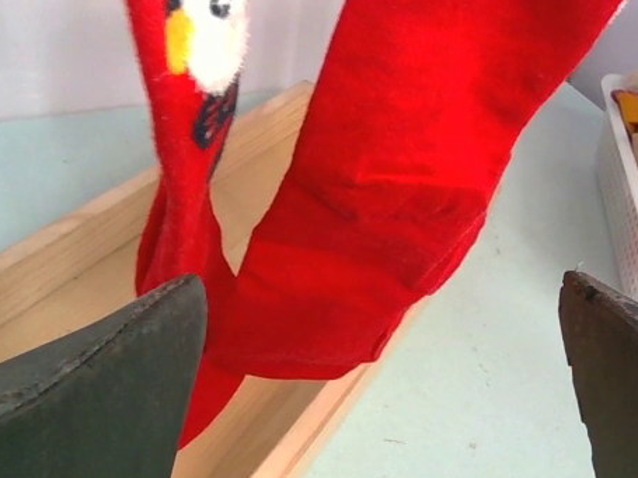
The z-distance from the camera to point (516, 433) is 43.5 cm.
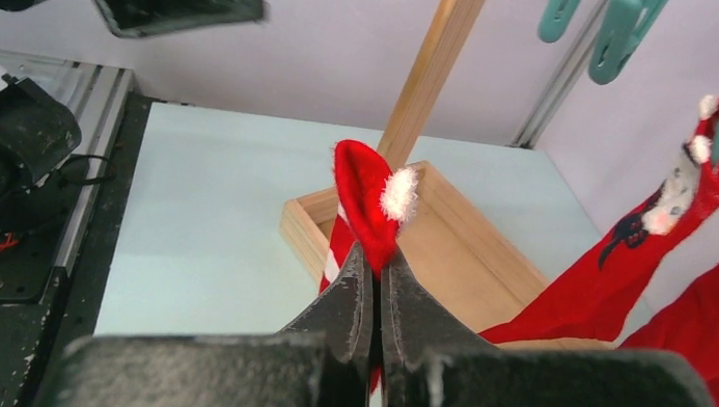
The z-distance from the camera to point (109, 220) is 51.2 cm.
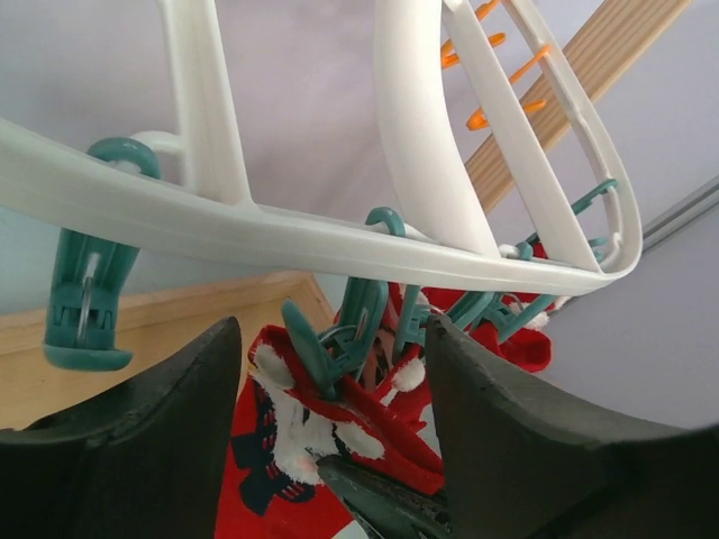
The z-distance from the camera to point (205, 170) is 9.7 cm.
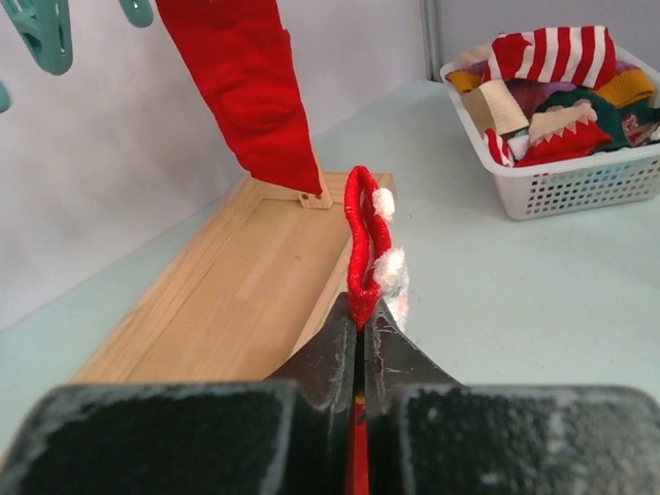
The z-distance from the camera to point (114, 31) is 57.7 cm.
